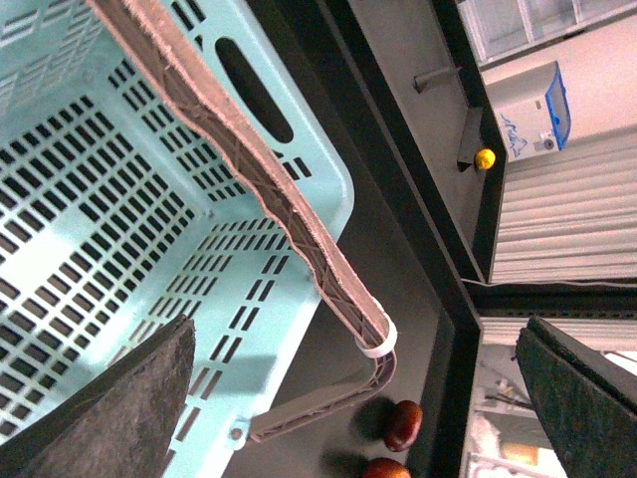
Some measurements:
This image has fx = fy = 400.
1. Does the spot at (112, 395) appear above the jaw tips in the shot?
No
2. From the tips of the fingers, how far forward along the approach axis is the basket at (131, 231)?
290 mm
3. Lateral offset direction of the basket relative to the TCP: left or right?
Left
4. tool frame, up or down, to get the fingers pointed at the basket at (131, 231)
Down
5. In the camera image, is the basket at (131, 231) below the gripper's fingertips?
No
